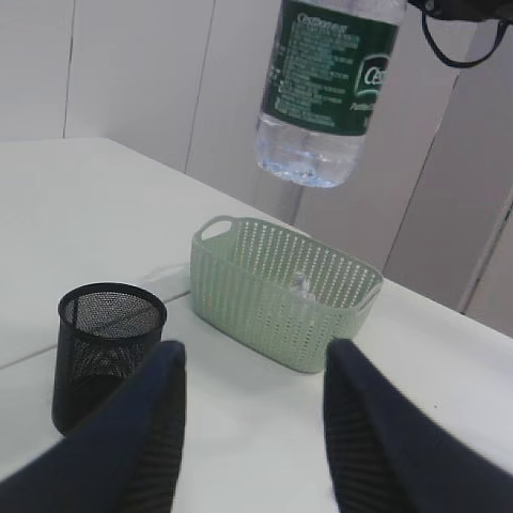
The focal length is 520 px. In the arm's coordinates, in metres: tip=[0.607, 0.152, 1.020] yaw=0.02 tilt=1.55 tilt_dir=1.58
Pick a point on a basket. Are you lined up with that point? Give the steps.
Basket: at (283, 290)
Where the gripper would land if it went straight down: below the image
Offset right in the image ≈ 0.071 m
Offset up in the image ≈ 0.366 m
Image right, in the arm's axes = (cos(yaw), sin(yaw)) = (cos(0.02), sin(0.02)) = (1.000, 0.020)
Image up, in the arm's axes = (-sin(yaw), cos(yaw)) = (-0.020, 1.000)
Move = offset right × image right + offset up × image up = 0.071 × (1.000, 0.020) + 0.366 × (-0.020, 1.000) = (0.064, 0.367) m
Target = tip + move = (0.607, 0.152) + (0.064, 0.367) = (0.671, 0.519) m
Length of the move = √(0.064² + 0.367²) = 0.373 m
Lined up (within 0.02 m)? 0.373 ≥ 0.02, so no
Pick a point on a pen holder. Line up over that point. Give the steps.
Pen holder: at (108, 354)
Where the gripper would land if it went straight down: below the image
Offset right in the image ≈ -0.067 m
Offset up in the image ≈ 0.222 m
Image right, in the arm's axes = (cos(yaw), sin(yaw)) = (cos(0.02), sin(0.02)) = (1.000, 0.020)
Image up, in the arm's axes = (-sin(yaw), cos(yaw)) = (-0.020, 1.000)
Move = offset right × image right + offset up × image up = -0.067 × (1.000, 0.020) + 0.222 × (-0.020, 1.000) = (-0.071, 0.221) m
Target = tip + move = (0.607, 0.152) + (-0.071, 0.221) = (0.536, 0.373) m
Length of the move = √((-0.071)² + 0.221²) = 0.232 m
Lined up already (within 0.02 m)? 0.232 ≥ 0.02, so no
